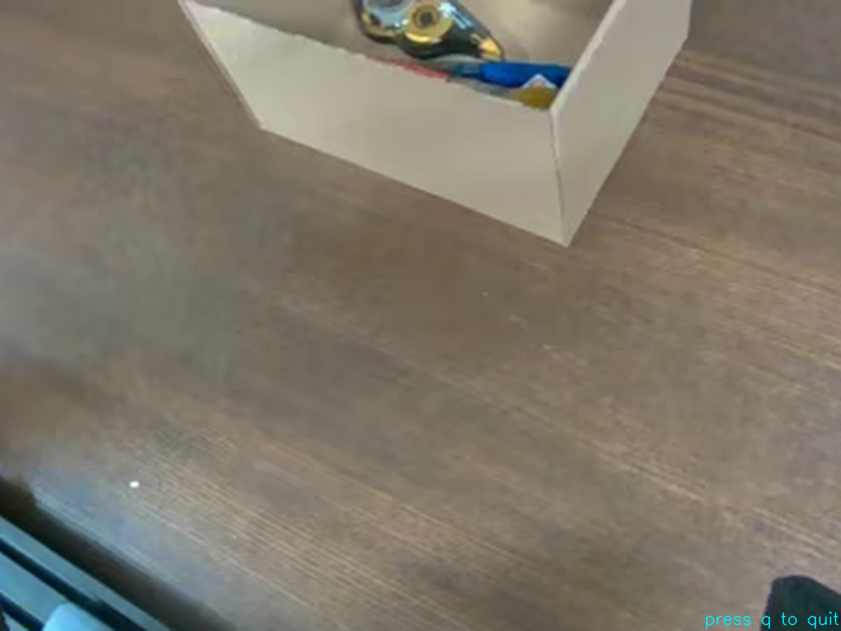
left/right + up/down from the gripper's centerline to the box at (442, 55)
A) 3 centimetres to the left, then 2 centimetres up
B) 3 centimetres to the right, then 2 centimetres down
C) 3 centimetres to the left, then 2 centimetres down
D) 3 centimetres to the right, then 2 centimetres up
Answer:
D)
